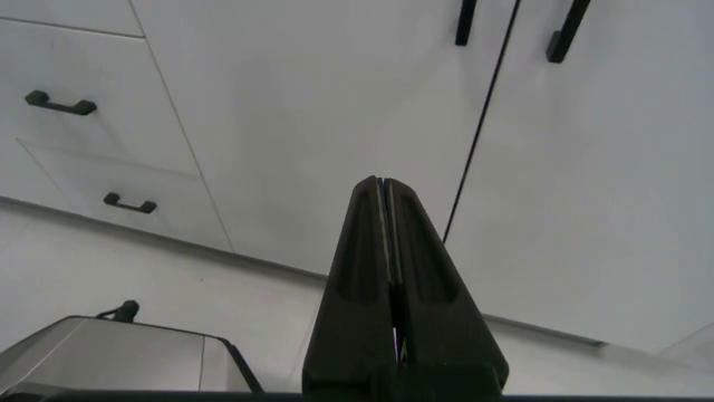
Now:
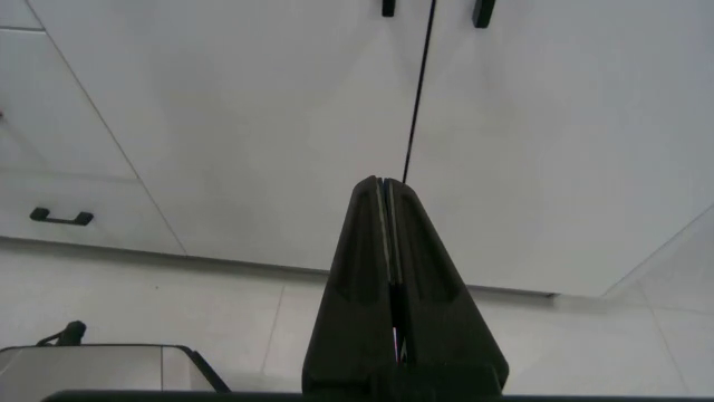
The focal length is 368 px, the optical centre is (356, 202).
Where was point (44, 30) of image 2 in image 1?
[143, 38]
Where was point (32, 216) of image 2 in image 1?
[105, 199]
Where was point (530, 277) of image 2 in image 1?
[577, 321]
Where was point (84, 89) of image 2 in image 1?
[168, 91]
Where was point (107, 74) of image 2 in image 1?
[190, 79]
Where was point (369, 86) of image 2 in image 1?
[432, 110]
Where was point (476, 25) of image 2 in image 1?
[550, 59]
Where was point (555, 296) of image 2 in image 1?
[602, 345]
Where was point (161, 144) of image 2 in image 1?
[227, 147]
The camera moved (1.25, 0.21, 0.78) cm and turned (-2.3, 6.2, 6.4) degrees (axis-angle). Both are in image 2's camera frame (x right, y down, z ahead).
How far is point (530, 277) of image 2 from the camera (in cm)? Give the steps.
Same point in image 1: (577, 321)
Lens distortion: small
Without the rotation = (577, 321) rotated by (2.3, -6.2, -6.4) degrees = (534, 277)
Disparity in x = 534 - 530 = 4 px, too small to triangulate
Depth ≈ 65.5 cm
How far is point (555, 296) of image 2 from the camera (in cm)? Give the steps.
Same point in image 1: (602, 345)
Lens distortion: small
Without the rotation = (602, 345) rotated by (2.3, -6.2, -6.4) degrees = (558, 296)
Disparity in x = 558 - 555 = 3 px, too small to triangulate
Depth ≈ 77.1 cm
